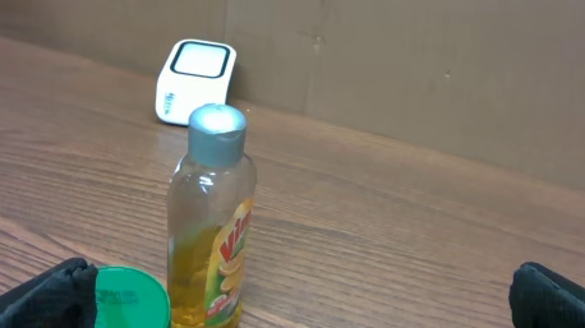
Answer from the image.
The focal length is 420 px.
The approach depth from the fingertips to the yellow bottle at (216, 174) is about 121 millimetres.
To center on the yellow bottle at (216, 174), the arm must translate left.
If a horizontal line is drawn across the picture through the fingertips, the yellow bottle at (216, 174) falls above it.
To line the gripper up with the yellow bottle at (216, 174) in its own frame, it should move 52 millimetres left and 43 millimetres down.
